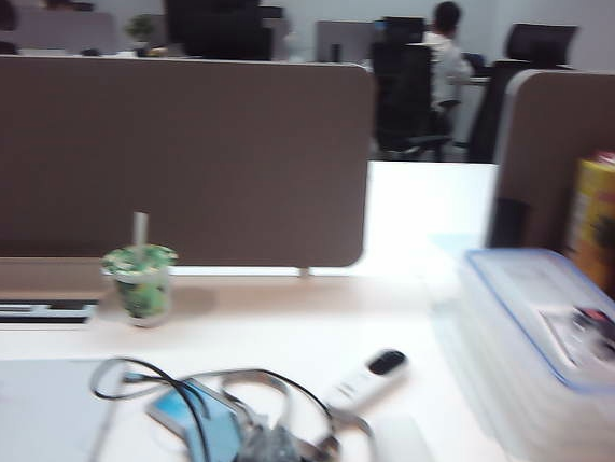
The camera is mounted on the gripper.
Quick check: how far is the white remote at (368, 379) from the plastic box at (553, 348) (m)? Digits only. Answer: 0.203
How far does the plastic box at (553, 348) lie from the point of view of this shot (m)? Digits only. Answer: 0.492
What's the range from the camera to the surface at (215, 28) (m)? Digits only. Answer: 2.202
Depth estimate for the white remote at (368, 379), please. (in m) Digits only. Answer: 0.578
